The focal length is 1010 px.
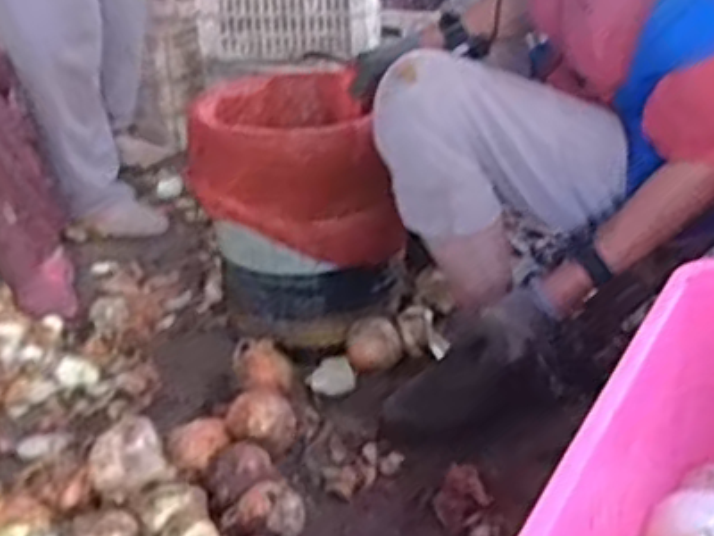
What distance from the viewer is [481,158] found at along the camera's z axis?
3.835 ft

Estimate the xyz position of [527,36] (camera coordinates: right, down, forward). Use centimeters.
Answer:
(26.2, -35.6, 153.1)

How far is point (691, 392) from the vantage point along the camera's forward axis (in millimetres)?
827

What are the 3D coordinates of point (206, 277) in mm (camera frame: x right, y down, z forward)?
(-242, 15, 1639)

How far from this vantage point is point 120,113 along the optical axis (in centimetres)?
198.9

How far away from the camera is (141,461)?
1.140m

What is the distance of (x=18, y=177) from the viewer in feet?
5.137

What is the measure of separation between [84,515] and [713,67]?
849 mm

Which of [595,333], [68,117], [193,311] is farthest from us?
[68,117]

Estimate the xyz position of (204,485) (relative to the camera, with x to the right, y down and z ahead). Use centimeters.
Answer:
(-17.7, 25.2, 118.9)

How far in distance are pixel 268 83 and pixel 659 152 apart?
647mm

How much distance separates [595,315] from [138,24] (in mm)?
1093

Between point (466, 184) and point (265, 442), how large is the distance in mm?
404

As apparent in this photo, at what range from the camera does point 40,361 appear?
1501 mm

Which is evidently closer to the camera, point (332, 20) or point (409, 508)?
point (409, 508)

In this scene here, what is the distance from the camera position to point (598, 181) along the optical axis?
1201 millimetres

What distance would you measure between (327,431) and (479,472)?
21.1 cm

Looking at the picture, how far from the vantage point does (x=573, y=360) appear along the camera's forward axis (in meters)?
1.406

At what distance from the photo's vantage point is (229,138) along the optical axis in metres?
1.350

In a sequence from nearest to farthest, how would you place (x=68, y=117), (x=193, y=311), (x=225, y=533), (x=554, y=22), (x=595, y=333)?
1. (x=225, y=533)
2. (x=554, y=22)
3. (x=595, y=333)
4. (x=193, y=311)
5. (x=68, y=117)

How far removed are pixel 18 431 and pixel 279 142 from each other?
0.525 meters

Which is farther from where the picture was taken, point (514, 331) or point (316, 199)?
point (316, 199)

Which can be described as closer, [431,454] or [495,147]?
[495,147]
